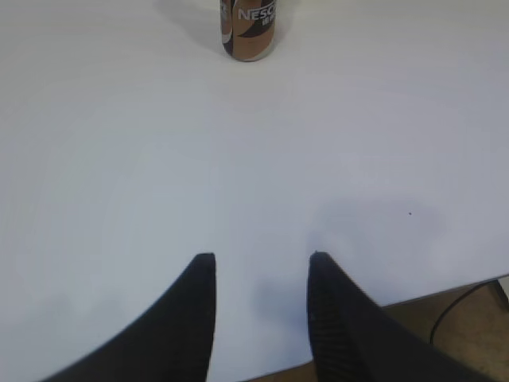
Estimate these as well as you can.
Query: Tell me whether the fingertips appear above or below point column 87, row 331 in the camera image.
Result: In the camera image, the fingertips are above point column 87, row 331.
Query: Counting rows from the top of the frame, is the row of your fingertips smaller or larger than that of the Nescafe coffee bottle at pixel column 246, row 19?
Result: The row number is larger for the fingertips.
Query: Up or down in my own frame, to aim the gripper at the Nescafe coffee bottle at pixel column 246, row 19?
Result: Move the gripper up.
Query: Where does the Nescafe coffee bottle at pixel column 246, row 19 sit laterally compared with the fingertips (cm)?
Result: About 1.2 cm left, I think.
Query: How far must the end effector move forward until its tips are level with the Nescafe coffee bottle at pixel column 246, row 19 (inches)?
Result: About 13.1 in.
